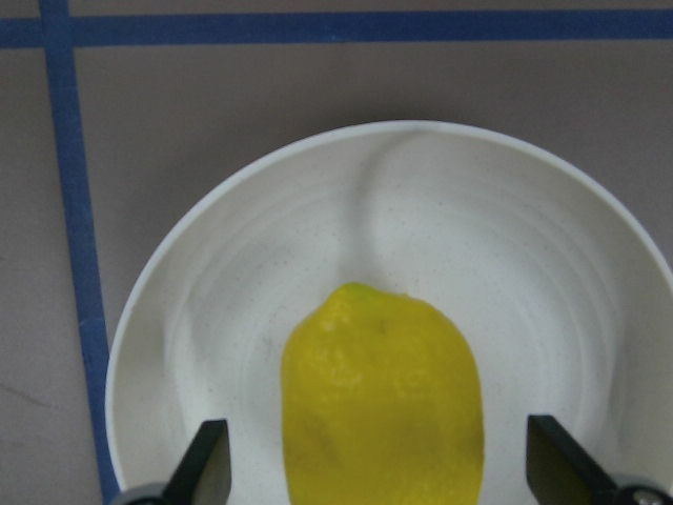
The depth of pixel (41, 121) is 17 centimeters.
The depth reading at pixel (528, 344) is 18 centimeters.
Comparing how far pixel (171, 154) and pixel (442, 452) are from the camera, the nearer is pixel (442, 452).
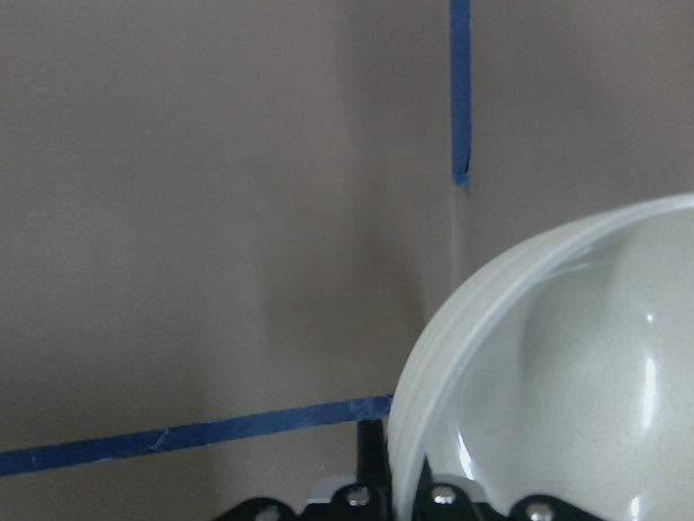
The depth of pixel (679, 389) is 21 centimeters.
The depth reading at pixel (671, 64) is 26 centimeters.
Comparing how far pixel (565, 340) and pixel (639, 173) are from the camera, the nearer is pixel (565, 340).
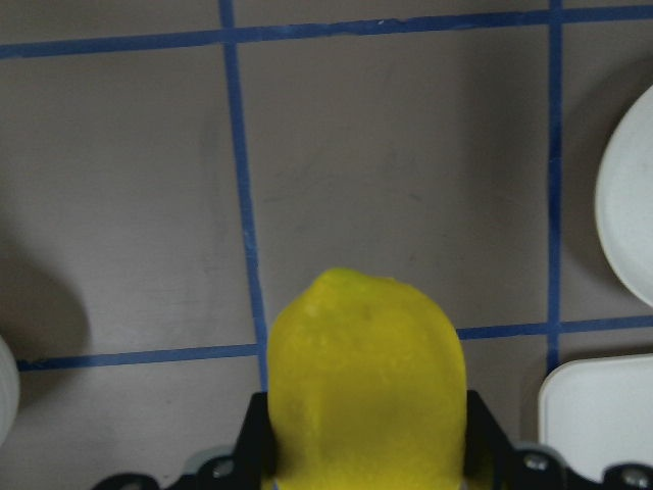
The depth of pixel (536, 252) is 38 centimeters.
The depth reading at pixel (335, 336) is 13 centimeters.
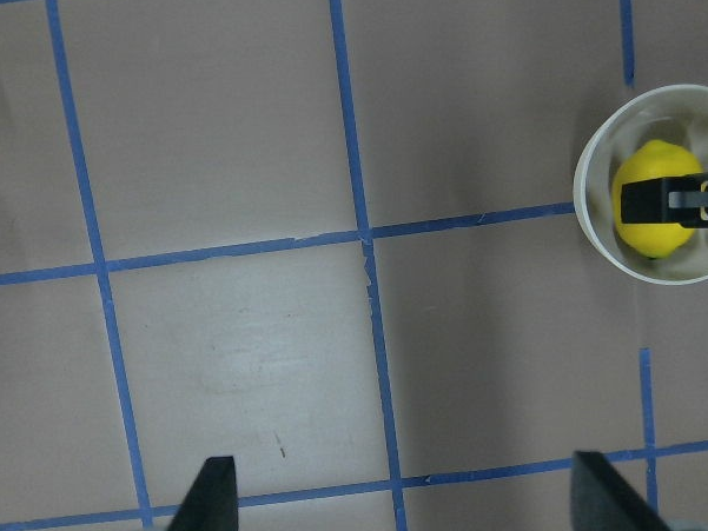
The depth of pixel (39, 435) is 51 centimeters.
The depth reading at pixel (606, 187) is 48 centimeters.
